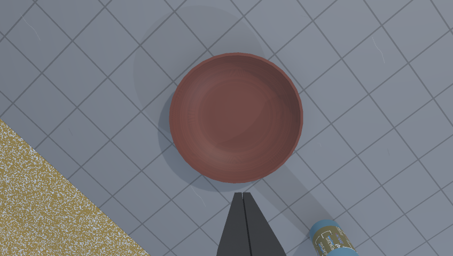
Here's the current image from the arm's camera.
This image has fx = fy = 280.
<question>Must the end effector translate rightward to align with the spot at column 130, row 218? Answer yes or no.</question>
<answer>no</answer>
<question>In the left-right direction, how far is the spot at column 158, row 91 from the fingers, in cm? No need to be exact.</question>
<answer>Maybe 9 cm to the left.</answer>
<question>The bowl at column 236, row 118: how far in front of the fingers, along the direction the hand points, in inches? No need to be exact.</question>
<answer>Roughly 7 in ahead of the tips.</answer>
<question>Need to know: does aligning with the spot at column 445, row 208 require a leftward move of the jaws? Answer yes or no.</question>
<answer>no</answer>
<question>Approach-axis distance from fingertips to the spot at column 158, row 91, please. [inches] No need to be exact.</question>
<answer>Still 8 in.</answer>
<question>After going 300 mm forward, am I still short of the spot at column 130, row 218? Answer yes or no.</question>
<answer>no</answer>
